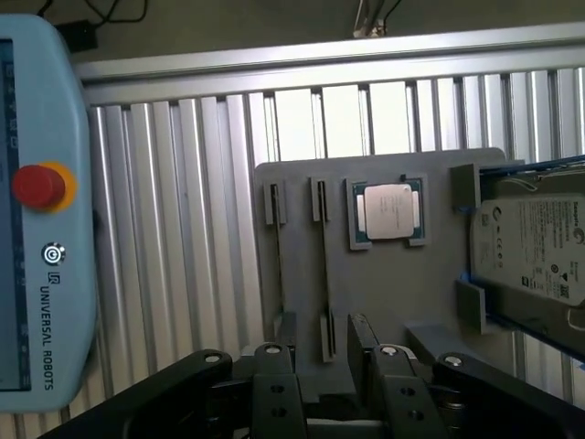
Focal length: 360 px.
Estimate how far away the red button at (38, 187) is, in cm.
25.1
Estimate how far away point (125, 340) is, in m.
0.311
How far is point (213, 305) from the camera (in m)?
0.311
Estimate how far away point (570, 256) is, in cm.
19.1
